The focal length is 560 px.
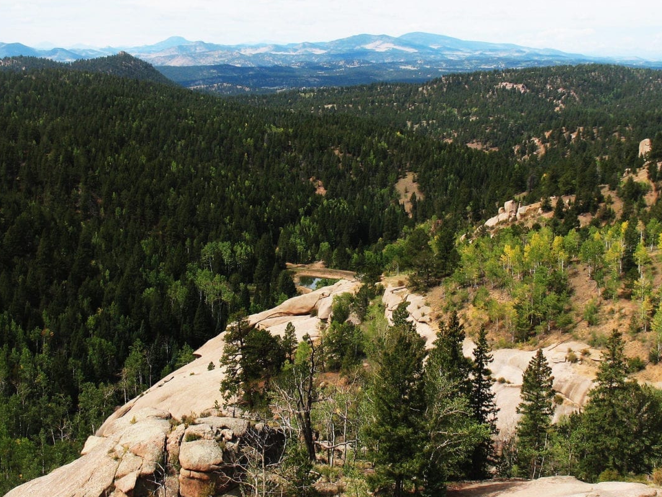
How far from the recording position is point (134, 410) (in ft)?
203

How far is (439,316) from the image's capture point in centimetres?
7376

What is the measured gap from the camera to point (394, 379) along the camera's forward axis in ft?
98.5

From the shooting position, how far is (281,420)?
37.8 meters

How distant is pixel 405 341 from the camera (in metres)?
35.3

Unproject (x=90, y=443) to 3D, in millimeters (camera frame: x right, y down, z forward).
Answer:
(-18694, 15157, 43672)

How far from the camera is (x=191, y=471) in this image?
31174mm

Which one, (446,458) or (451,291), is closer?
(446,458)

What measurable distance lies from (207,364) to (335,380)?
19002 mm

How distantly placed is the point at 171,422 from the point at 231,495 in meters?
6.58

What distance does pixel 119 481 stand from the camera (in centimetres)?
3080

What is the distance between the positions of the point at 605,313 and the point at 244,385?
142 ft

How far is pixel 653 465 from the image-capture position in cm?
4108

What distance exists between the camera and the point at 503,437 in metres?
55.4

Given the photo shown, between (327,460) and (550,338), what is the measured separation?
121 feet

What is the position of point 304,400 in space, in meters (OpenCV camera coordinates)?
(-1.95, 11.13, 41.08)

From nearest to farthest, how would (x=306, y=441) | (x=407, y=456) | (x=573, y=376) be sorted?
(x=407, y=456)
(x=306, y=441)
(x=573, y=376)

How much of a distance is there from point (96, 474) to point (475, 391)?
2851 centimetres

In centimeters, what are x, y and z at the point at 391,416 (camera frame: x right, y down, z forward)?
(315, 884, 2965)

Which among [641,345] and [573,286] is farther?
[573,286]

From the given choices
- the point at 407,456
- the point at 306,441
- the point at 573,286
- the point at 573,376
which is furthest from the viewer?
the point at 573,286

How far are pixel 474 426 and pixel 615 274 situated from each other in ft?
156

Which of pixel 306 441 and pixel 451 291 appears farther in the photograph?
pixel 451 291
